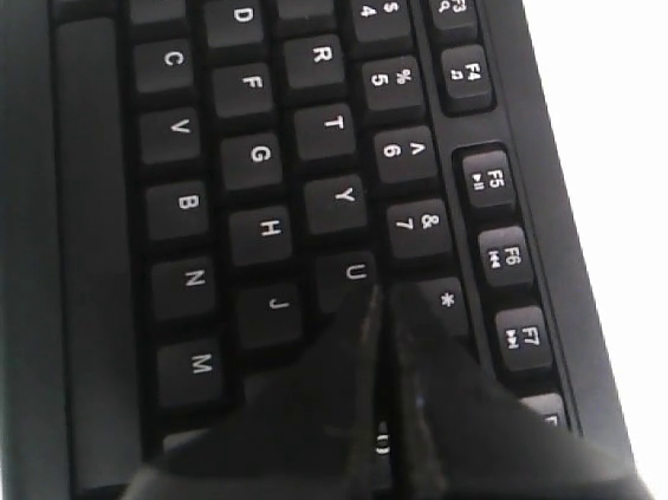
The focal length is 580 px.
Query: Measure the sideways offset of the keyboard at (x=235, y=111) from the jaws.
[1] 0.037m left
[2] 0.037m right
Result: 1
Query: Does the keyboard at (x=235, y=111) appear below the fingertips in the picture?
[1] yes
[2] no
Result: 2
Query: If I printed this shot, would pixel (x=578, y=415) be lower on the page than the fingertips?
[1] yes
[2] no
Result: 1
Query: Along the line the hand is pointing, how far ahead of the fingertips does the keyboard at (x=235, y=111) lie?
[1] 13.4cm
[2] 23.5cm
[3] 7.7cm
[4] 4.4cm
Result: 4
